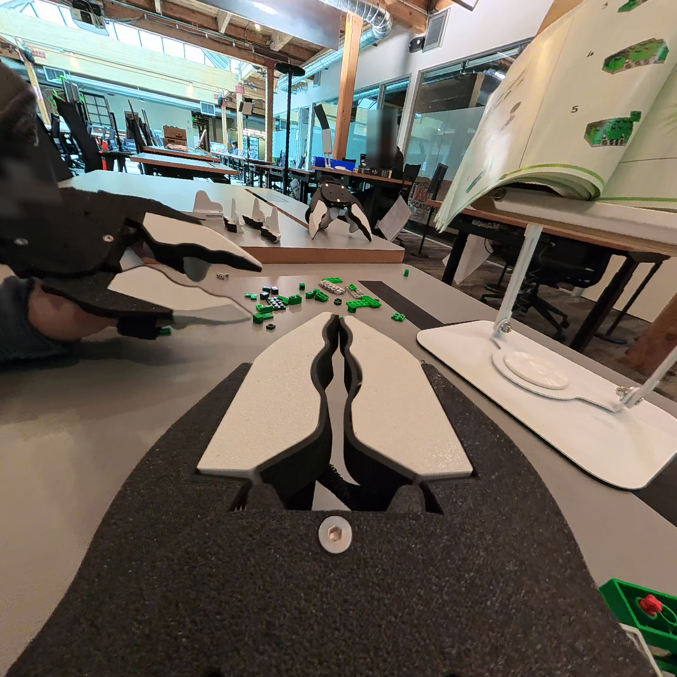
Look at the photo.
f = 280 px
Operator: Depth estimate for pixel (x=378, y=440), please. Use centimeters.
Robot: 7.0
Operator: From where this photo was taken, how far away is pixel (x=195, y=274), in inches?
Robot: 10.6
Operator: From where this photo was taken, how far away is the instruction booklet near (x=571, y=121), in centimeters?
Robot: 19.8
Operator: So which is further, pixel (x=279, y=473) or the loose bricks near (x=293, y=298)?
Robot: loose bricks near (x=293, y=298)
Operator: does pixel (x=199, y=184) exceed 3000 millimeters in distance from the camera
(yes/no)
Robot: No.
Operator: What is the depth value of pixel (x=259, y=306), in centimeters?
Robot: 36.1
